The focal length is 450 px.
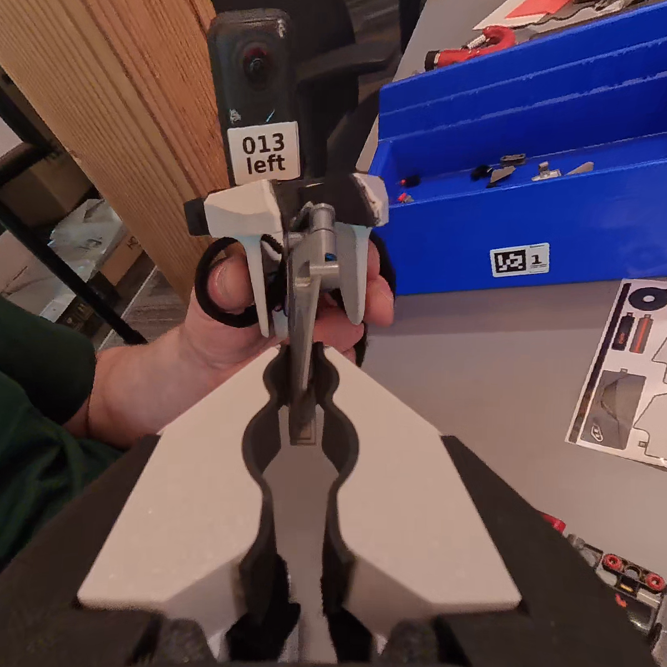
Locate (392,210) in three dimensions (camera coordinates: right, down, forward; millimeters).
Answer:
(41, -86, 351)

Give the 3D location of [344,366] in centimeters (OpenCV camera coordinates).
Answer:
(0.2, 1.0, 11.9)

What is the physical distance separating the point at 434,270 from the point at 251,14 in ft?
0.738

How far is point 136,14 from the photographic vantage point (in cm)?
45.5

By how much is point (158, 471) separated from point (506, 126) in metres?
0.506

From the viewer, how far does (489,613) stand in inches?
2.35

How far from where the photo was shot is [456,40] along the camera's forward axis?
0.776m

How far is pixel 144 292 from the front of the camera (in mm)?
2102

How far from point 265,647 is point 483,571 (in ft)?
0.821

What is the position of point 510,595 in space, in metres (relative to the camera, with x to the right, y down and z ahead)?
(0.025, 0.038, 0.062)

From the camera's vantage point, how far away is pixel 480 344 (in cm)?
36.6

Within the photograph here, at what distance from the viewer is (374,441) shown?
0.092 m

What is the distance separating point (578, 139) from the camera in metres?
0.481

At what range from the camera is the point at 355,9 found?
3889 mm

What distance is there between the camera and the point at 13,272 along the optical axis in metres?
2.250
